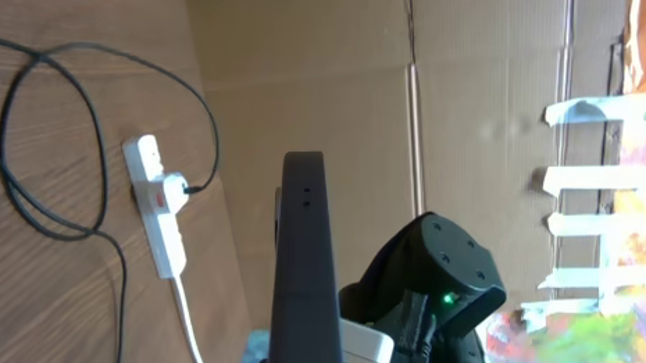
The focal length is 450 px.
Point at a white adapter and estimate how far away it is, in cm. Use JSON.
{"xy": [160, 189], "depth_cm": 60.0}
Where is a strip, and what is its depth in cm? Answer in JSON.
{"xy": [564, 177], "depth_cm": 95.8}
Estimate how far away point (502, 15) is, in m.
0.86
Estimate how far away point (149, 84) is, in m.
0.70
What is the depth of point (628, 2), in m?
0.84
